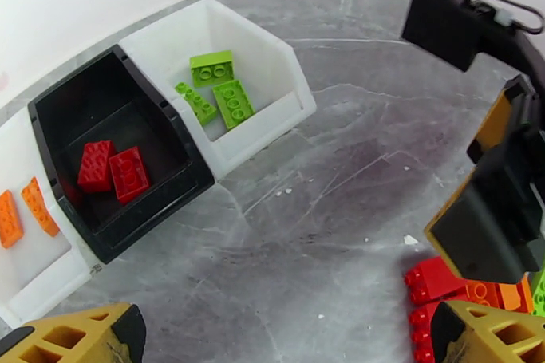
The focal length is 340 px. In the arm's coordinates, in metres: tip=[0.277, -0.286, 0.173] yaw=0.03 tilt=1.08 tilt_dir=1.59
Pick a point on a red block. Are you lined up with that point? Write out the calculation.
Red block: pixel (127, 167)
Spot straight below the gripper: (284, 346)
Error right in the image ≈ -0.150 m
Error up in the image ≈ 0.146 m
Image right, in the arm's axes = (cos(yaw), sin(yaw)) = (cos(0.03), sin(0.03)) = (1.000, 0.030)
Image up, in the arm's axes = (-sin(yaw), cos(yaw)) = (-0.030, 1.000)
Move = error right × image right + error up × image up = -0.150 × (1.000, 0.030) + 0.146 × (-0.030, 1.000) = (-0.154, 0.141) m
Goal = tip + move = (0.277, -0.286) + (-0.154, 0.141) = (0.123, -0.145) m
Distance to move = √((-0.154)² + 0.141²) = 0.209 m
Lined up (within 0.02 m)? 0.209 ≥ 0.02, so no
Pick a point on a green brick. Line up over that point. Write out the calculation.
Green brick: pixel (234, 102)
Spot straight below the gripper: (284, 346)
Error right in the image ≈ -0.056 m
Error up in the image ≈ 0.235 m
Image right, in the arm's axes = (cos(yaw), sin(yaw)) = (cos(0.03), sin(0.03)) = (1.000, 0.030)
Image up, in the arm's axes = (-sin(yaw), cos(yaw)) = (-0.030, 1.000)
Move = error right × image right + error up × image up = -0.056 × (1.000, 0.030) + 0.235 × (-0.030, 1.000) = (-0.063, 0.233) m
Goal = tip + move = (0.277, -0.286) + (-0.063, 0.233) = (0.214, -0.053) m
Distance to move = √((-0.063)² + 0.233²) = 0.241 m
Lined up before moving (within 0.02 m)? 0.241 ≥ 0.02, so no
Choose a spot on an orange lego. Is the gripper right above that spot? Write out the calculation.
Orange lego: pixel (32, 195)
Spot straight below the gripper: (284, 346)
Error right in the image ≈ -0.264 m
Error up in the image ≈ 0.108 m
Image right, in the arm's axes = (cos(yaw), sin(yaw)) = (cos(0.03), sin(0.03)) = (1.000, 0.030)
Image up, in the arm's axes = (-sin(yaw), cos(yaw)) = (-0.030, 1.000)
Move = error right × image right + error up × image up = -0.264 × (1.000, 0.030) + 0.108 × (-0.030, 1.000) = (-0.267, 0.100) m
Goal = tip + move = (0.277, -0.286) + (-0.267, 0.100) = (0.010, -0.186) m
Distance to move = √((-0.267)² + 0.100²) = 0.285 m
Lined up (within 0.02 m)? 0.285 ≥ 0.02, so no
